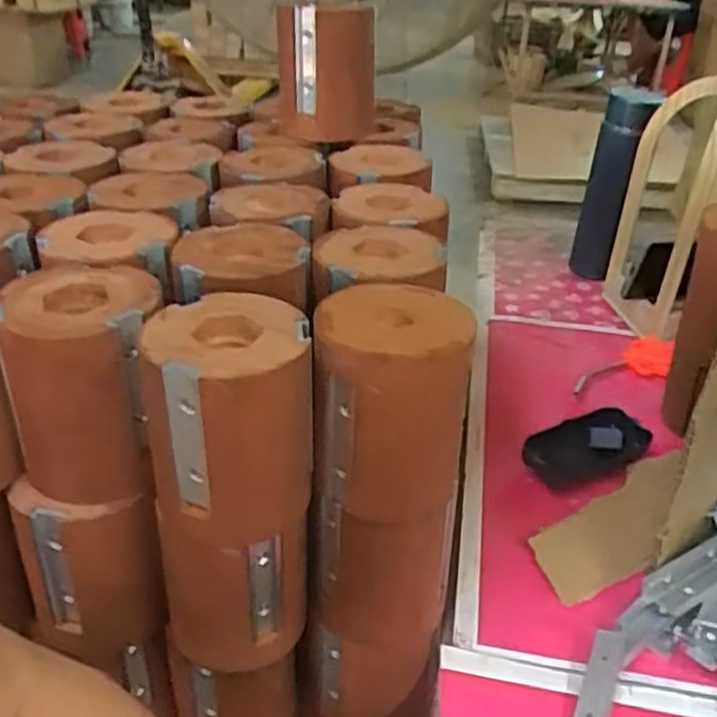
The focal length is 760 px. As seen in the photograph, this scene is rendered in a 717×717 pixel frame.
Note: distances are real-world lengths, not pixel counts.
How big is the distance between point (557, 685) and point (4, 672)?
0.308 m

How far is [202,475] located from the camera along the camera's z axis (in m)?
0.357

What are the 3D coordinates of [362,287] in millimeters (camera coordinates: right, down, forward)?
(2, -38, 400)

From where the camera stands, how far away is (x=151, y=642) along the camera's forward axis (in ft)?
1.481

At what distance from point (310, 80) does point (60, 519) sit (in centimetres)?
38.4

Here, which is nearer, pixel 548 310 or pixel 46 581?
pixel 46 581

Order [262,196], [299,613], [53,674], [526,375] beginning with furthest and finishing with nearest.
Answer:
[526,375], [262,196], [299,613], [53,674]

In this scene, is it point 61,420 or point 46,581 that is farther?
point 46,581

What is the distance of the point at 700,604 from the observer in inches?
19.06

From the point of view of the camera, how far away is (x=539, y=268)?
94.9 centimetres

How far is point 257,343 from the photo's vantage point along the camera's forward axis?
1.132 ft

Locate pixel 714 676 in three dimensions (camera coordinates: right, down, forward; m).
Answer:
(0.218, 0.194, 0.463)

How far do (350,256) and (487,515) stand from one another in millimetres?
242

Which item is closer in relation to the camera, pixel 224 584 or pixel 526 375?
pixel 224 584

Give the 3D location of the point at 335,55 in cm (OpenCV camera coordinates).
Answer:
(-1.8, -24.0, 59.5)

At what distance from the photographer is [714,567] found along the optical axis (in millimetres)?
501

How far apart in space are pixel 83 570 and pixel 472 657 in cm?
23.7

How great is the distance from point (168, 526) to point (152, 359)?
0.101 meters

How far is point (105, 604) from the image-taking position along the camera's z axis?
0.428 m

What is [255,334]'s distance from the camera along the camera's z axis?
0.356m

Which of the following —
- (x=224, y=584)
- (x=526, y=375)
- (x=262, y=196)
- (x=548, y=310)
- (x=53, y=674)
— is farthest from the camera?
(x=548, y=310)

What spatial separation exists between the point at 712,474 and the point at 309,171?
0.348 metres

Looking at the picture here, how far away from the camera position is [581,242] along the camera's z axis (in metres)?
0.916
